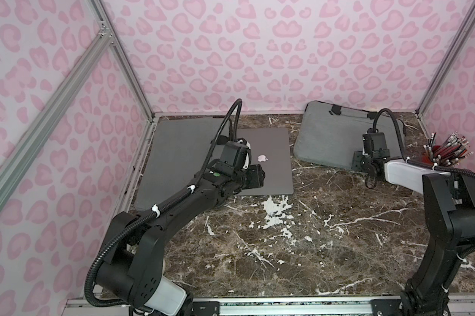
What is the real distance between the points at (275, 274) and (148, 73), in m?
0.862
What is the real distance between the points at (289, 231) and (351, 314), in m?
0.275
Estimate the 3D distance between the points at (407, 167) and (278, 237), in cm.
44.7
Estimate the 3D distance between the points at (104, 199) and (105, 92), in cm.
36.5
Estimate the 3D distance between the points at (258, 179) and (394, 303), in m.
0.498
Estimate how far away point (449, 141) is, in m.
0.891
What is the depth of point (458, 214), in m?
0.518
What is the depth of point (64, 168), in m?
0.789
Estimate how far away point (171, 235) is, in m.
0.501
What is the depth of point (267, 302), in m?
0.783
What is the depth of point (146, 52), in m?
1.045
